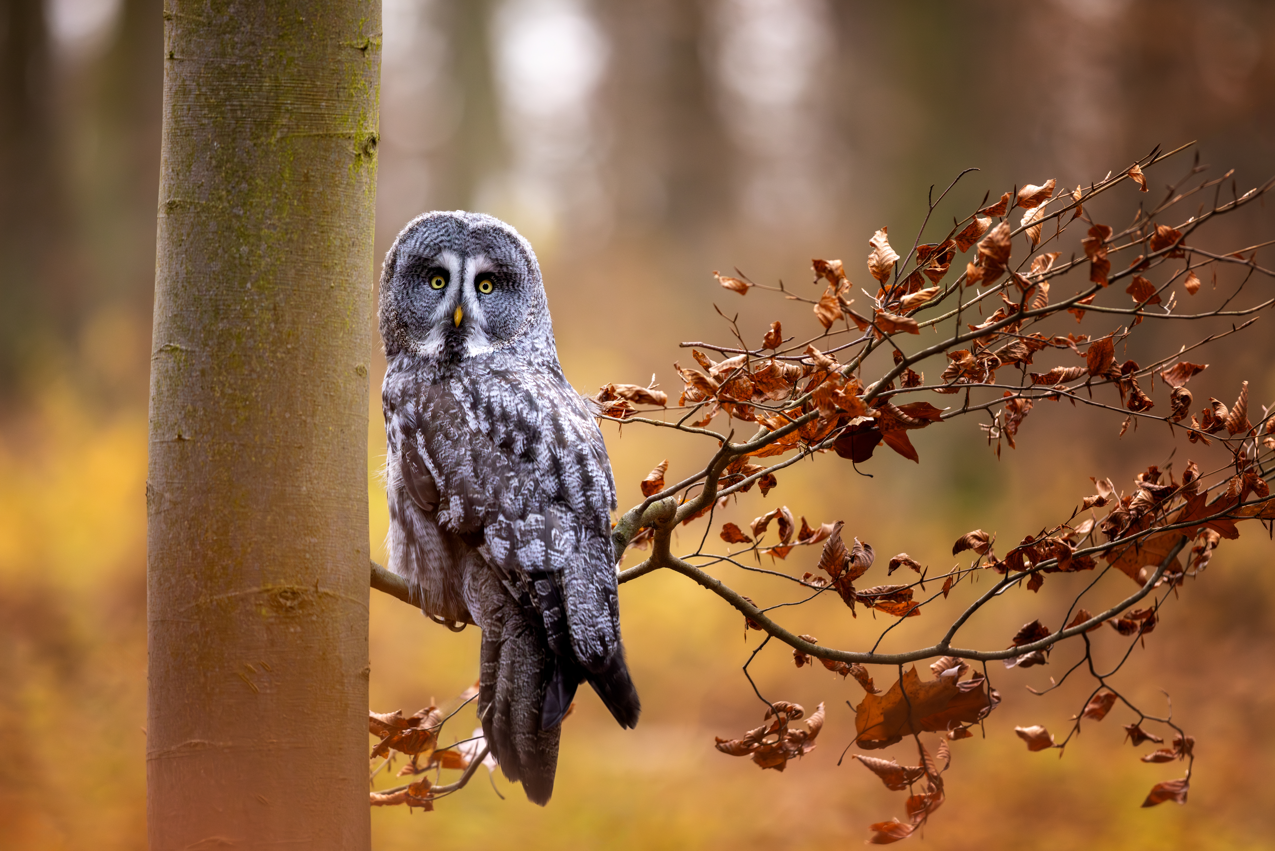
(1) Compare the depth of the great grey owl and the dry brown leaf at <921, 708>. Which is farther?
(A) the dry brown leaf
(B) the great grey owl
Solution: (B) the great grey owl
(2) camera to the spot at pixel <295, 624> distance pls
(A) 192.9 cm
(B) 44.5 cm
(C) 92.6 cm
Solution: (C) 92.6 cm
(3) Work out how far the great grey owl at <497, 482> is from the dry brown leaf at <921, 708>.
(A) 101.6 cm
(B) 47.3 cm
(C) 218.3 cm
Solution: (B) 47.3 cm
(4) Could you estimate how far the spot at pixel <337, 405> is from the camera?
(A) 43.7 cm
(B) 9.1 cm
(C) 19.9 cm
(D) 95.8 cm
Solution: (D) 95.8 cm
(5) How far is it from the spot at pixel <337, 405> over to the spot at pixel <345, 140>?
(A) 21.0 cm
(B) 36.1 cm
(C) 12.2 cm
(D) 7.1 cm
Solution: (A) 21.0 cm
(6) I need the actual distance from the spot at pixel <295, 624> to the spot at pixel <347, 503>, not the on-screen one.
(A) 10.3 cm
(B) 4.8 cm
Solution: (A) 10.3 cm
